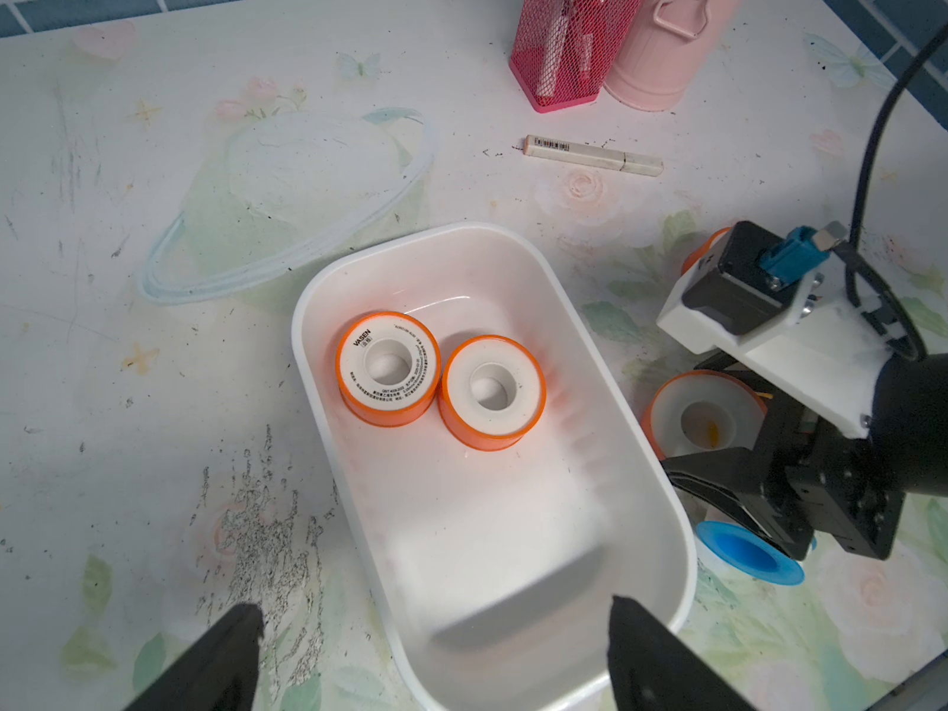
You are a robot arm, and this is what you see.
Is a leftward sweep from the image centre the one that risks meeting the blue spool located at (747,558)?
No.

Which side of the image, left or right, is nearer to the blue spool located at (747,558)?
Right.

